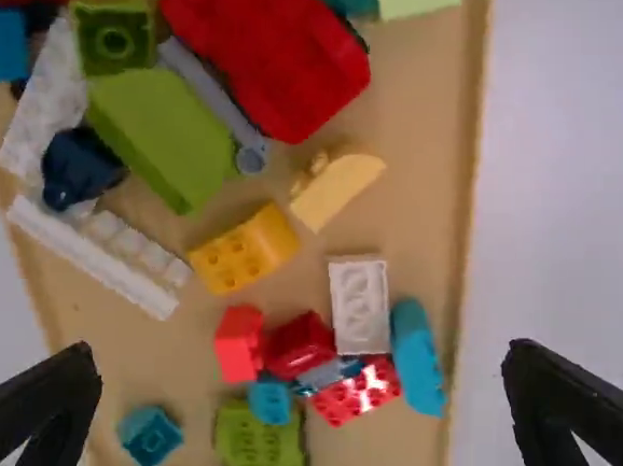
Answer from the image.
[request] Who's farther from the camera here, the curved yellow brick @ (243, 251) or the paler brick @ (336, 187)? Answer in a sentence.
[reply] For the curved yellow brick @ (243, 251) versus the paler brick @ (336, 187), the deeper object is the curved yellow brick.
